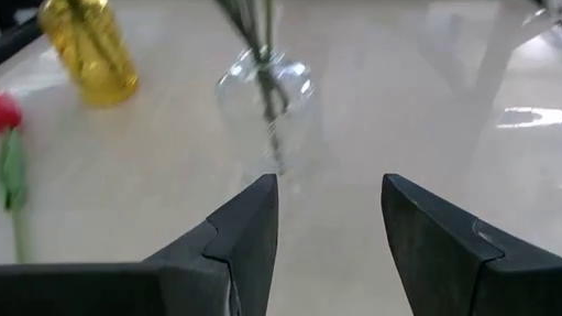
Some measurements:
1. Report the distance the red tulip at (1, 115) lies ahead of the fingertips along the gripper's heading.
The forward offset of the red tulip at (1, 115) from the gripper's fingertips along the tool axis is 22.3 cm.
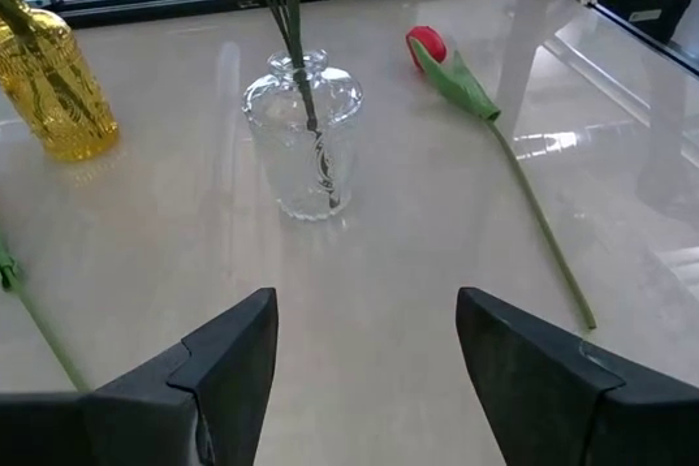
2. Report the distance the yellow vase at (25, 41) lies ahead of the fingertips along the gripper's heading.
The forward offset of the yellow vase at (25, 41) from the gripper's fingertips along the tool axis is 22.6 cm.
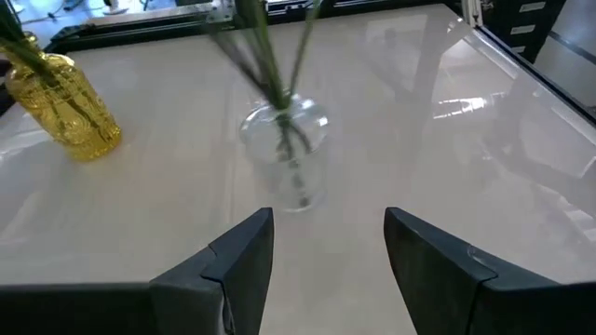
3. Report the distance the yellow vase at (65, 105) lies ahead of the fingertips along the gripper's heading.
The forward offset of the yellow vase at (65, 105) from the gripper's fingertips along the tool axis is 21.1 cm.
